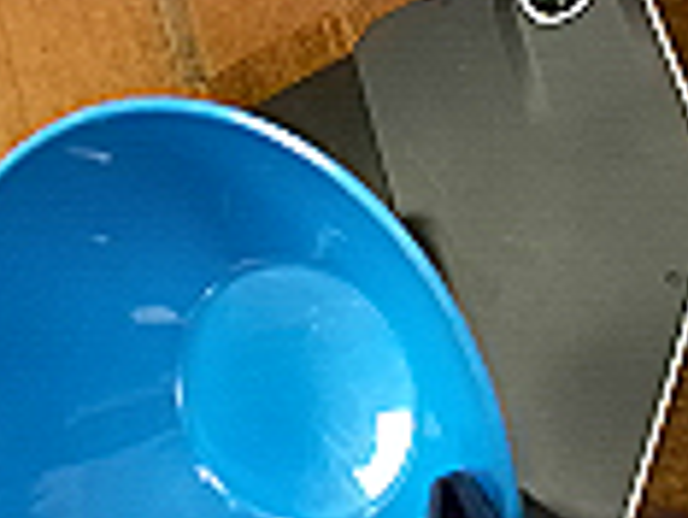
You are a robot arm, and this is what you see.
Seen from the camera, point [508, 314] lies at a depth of 39.9 centimeters.
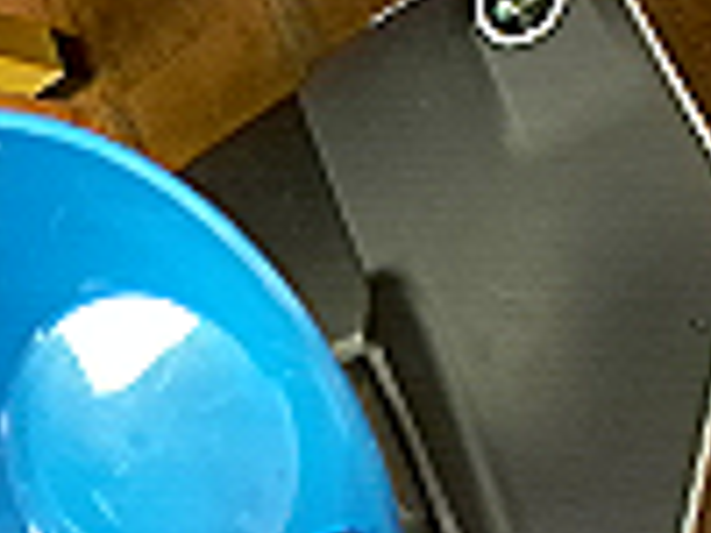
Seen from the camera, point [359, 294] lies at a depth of 51.8 centimeters.
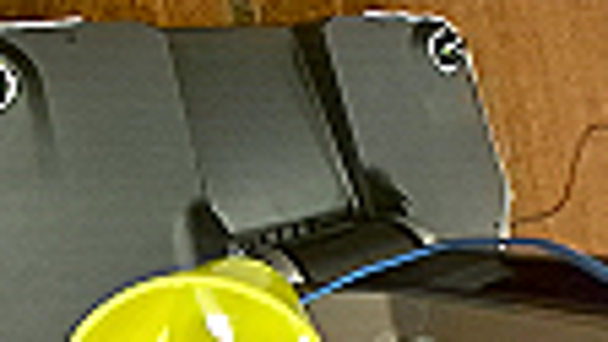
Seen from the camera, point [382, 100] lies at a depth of 60.9 centimeters.
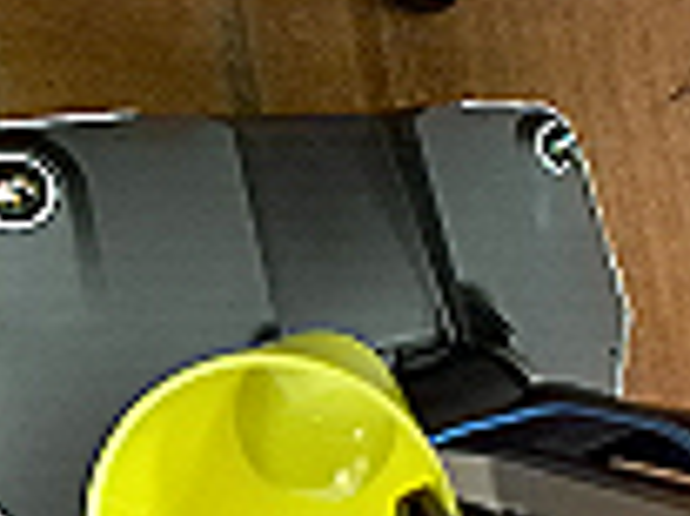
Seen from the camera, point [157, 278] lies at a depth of 46.3 centimeters.
